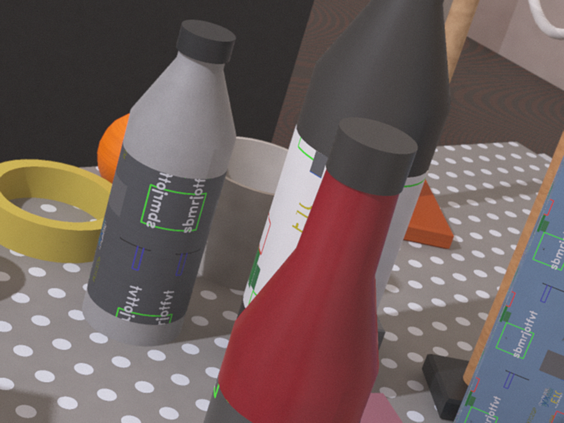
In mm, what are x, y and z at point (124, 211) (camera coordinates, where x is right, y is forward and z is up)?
(-87, 678, 0)

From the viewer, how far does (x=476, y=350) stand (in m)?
0.74

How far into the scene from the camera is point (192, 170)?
66.2 cm

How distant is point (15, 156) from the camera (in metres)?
1.30

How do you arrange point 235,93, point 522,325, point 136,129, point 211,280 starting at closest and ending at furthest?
point 522,325
point 136,129
point 211,280
point 235,93

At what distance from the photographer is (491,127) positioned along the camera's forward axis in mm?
3405

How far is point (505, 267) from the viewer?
0.95 m

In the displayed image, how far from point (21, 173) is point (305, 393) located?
41.8 cm

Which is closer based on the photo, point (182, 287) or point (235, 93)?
point (182, 287)

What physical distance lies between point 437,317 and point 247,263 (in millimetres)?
148

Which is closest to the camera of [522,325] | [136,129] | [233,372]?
[233,372]

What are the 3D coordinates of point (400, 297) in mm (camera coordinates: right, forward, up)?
(83, 857, -60)

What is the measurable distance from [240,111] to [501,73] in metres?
2.59

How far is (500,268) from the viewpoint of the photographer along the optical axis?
3.112ft

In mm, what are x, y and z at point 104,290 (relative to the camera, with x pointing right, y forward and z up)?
(-101, 699, -45)

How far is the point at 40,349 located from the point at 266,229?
0.464 ft

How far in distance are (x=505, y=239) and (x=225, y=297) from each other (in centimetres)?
31.1

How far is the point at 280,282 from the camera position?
0.46 meters

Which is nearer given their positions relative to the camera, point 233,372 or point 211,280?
point 233,372

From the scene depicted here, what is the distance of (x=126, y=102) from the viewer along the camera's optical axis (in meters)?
1.36

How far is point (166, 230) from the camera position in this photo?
676 mm

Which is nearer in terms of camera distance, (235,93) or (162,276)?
(162,276)

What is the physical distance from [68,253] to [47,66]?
1.793 feet
